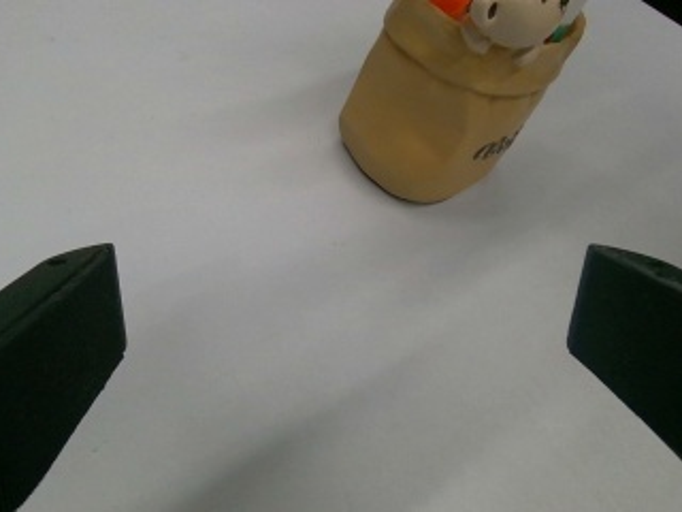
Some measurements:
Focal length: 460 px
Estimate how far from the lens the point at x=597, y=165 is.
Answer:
26.9 centimeters
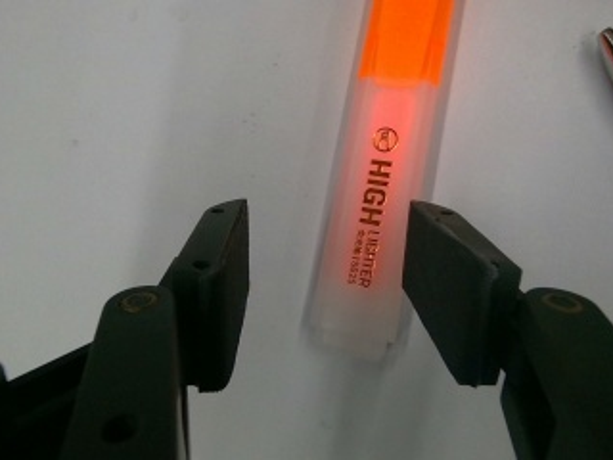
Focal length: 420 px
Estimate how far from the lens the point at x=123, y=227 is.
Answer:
15.3 centimeters
